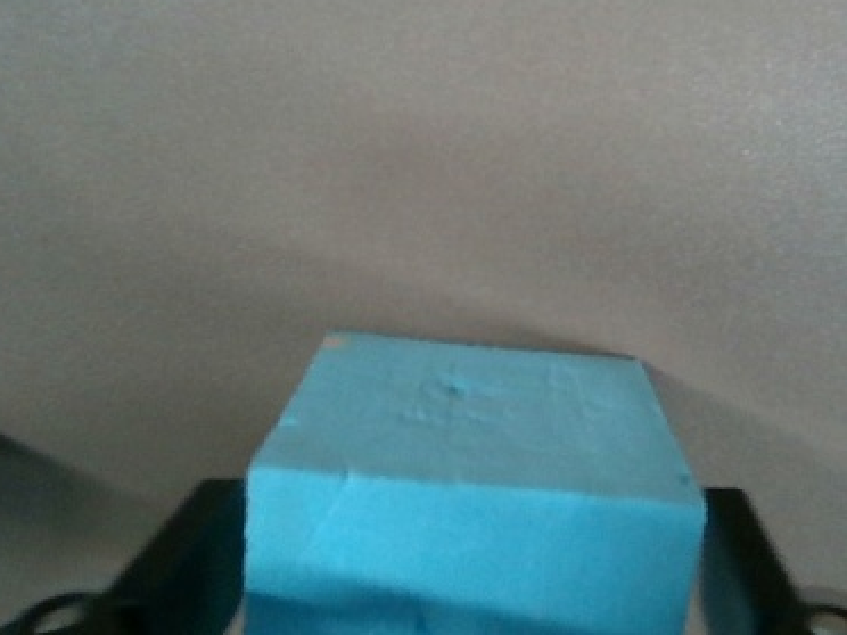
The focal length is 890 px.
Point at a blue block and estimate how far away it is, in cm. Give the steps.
Position in the image: (479, 517)
Endpoints: (248, 536), (694, 556)
Span in pixels = sqrt((694 - 248)^2 + (556 - 536)^2) = 446 px
True span: about 6.0 cm
Distance from the camera = focal length * true span / span in pixels = 890 * 6.0 / 446 = 12.0 cm
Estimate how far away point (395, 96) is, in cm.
16.5
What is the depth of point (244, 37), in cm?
16.1
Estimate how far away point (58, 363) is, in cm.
17.1
